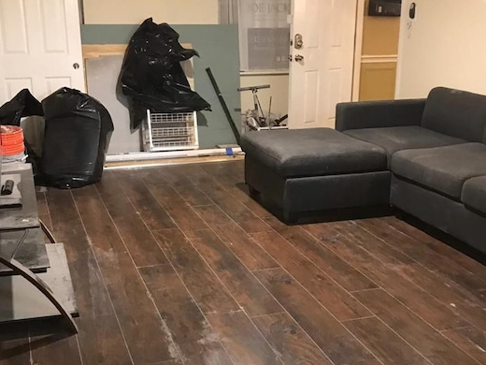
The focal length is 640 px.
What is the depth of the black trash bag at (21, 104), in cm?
521.5
